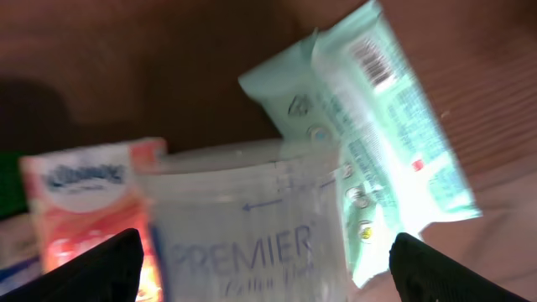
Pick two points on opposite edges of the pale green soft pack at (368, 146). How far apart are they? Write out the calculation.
Physical size: about 12.0 cm
Endpoints: (306, 38), (418, 231)
Apparent size = sqrt((418 - 306)^2 + (231 - 38)^2) = 223 px
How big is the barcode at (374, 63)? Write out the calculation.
Physical size: about 2.6 cm
Endpoints: (359, 41), (388, 84)
Apparent size = sqrt((388 - 359)^2 + (84 - 41)^2) = 52 px
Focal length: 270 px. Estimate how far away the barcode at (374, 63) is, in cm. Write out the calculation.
Distance from the camera = focal length * physical size / apparent size = 270 * 2.6 / 52 = 13.5 cm
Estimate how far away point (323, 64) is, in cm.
13.3
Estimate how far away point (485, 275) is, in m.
0.180
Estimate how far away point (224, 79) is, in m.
0.146
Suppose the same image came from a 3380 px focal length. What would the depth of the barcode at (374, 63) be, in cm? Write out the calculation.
Distance from the camera = focal length * physical size / apparent size = 3380 * 2.6 / 52 = 169.0 cm
